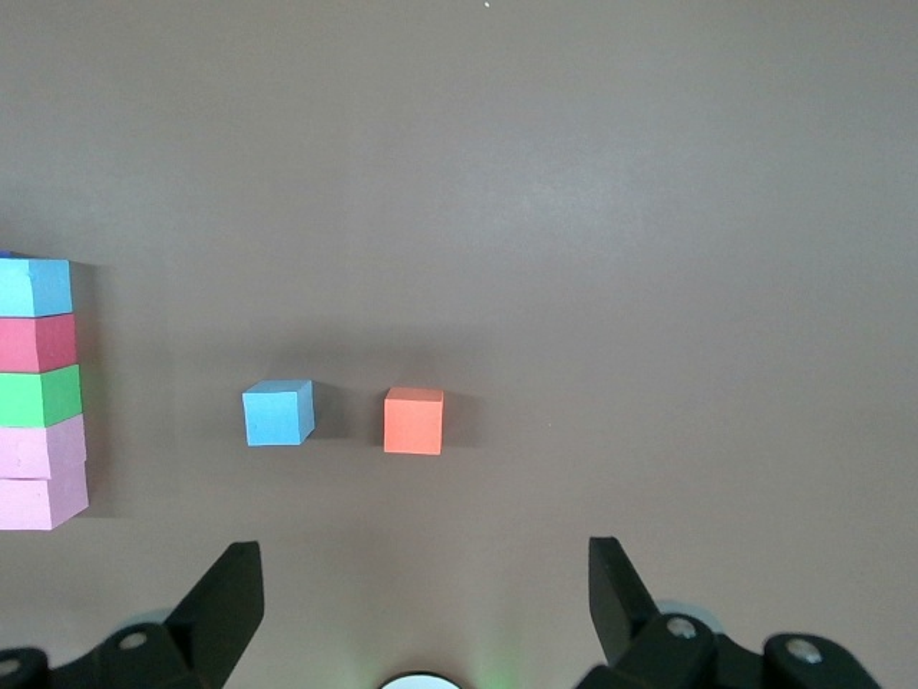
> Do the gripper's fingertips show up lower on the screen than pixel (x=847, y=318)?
Yes
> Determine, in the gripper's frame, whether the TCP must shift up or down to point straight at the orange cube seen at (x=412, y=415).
Down
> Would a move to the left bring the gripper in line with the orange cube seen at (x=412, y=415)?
Yes
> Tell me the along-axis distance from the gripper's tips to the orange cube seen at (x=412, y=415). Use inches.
Roughly 16.9 inches
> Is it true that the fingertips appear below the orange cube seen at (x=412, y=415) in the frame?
Yes
